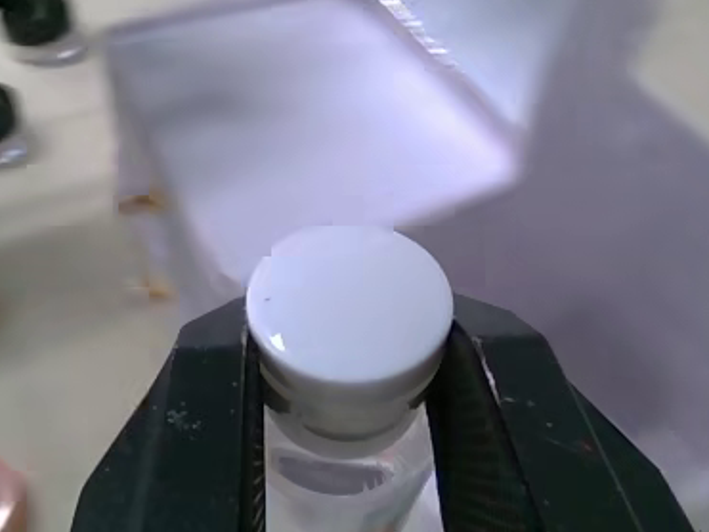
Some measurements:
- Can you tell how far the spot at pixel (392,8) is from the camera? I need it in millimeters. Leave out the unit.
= 338
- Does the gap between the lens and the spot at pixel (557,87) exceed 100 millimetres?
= Yes
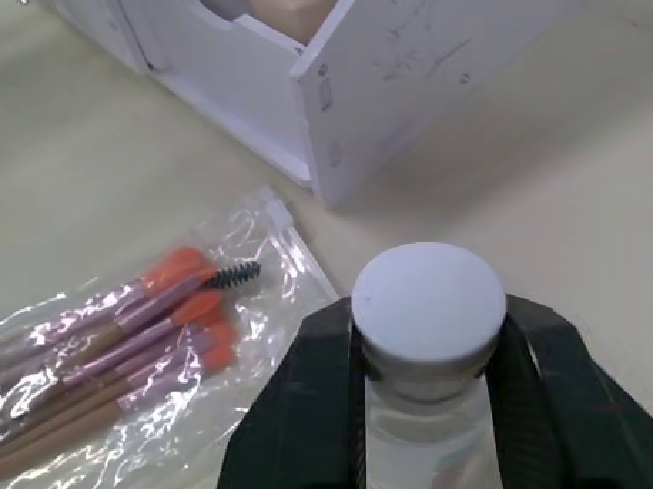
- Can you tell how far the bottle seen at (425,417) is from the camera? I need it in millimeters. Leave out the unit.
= 91
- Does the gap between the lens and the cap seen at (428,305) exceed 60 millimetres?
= Yes
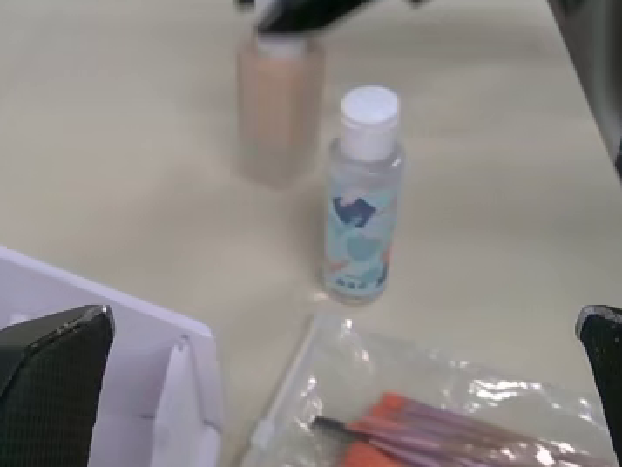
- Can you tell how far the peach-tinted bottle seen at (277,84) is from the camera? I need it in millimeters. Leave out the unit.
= 345
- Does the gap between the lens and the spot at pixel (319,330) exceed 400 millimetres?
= No
